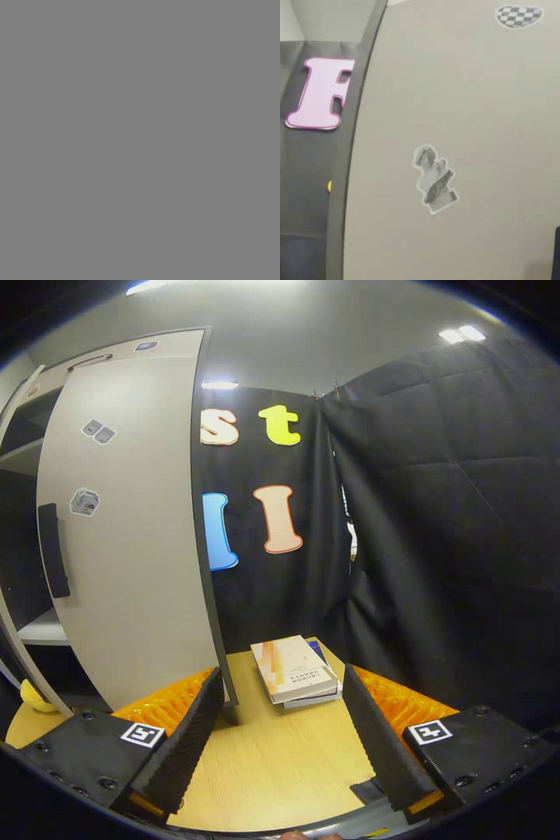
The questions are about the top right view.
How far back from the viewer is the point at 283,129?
2.848ft

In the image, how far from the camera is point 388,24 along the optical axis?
38.9 centimetres

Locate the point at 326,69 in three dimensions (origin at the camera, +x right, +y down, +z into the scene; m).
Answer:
(-0.356, -0.327, 1.012)

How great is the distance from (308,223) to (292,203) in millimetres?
88

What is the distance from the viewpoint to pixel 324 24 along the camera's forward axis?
2.470 metres

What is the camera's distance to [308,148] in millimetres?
859

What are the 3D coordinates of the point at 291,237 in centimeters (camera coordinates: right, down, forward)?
(-38.9, 30.2, 70.9)

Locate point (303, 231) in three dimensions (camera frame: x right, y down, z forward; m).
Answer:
(-0.352, 0.284, 0.728)

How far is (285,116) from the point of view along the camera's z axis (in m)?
0.890

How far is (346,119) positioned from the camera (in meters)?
0.331

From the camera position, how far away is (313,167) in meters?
0.832

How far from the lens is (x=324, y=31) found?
101.20 inches

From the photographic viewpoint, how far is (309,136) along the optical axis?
0.878 meters
